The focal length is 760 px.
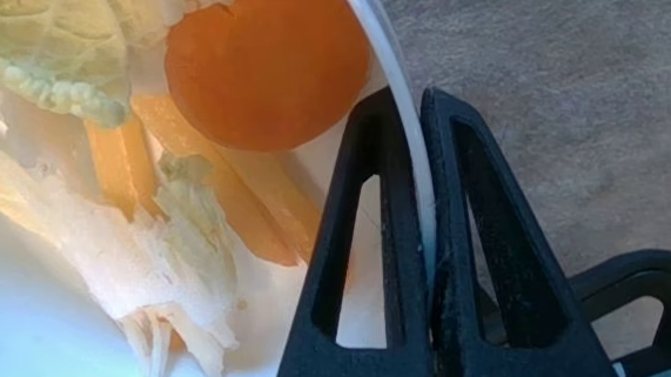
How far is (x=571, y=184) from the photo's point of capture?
769 millimetres

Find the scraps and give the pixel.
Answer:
(116, 65)

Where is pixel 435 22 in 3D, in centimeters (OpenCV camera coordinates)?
(9.7, -16.1, 72.2)

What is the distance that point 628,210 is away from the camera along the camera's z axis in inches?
30.53

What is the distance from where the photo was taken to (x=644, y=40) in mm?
713

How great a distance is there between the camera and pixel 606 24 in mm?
710

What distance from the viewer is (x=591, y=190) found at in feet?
2.526

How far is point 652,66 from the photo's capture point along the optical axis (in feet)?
2.363

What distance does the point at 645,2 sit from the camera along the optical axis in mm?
700

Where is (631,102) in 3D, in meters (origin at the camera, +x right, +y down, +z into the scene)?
(0.294, -0.085, 0.735)

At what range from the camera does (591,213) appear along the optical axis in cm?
77.8
